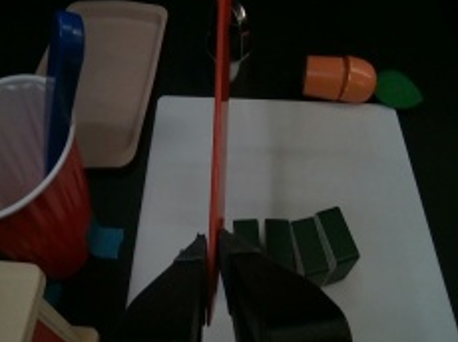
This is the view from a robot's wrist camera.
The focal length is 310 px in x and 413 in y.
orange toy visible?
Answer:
Yes
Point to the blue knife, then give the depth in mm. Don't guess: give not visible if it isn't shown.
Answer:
column 64, row 70, 173 millimeters
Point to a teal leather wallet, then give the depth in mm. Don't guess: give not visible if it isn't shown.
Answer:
not visible
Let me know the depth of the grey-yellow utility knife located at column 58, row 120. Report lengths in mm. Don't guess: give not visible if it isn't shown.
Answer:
not visible
